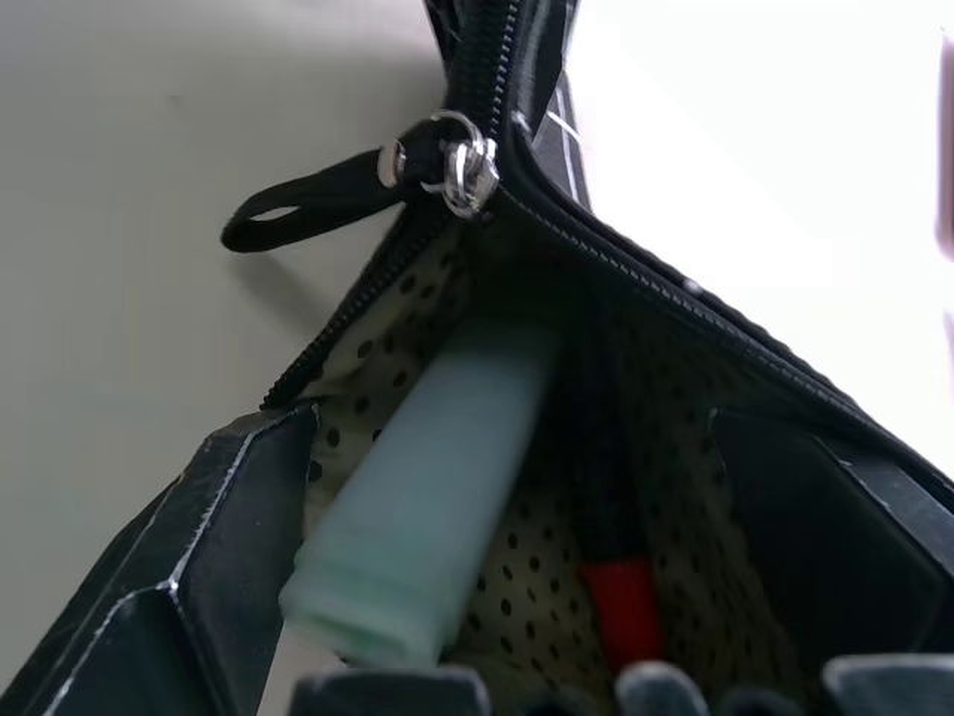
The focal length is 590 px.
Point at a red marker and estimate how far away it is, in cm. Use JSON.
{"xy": [611, 589], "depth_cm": 11.4}
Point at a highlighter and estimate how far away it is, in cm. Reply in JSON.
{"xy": [427, 501], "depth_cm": 8.0}
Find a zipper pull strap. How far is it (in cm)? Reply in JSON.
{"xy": [304, 202], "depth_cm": 10.7}
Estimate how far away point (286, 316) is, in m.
0.14
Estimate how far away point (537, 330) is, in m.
0.10
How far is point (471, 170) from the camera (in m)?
0.08
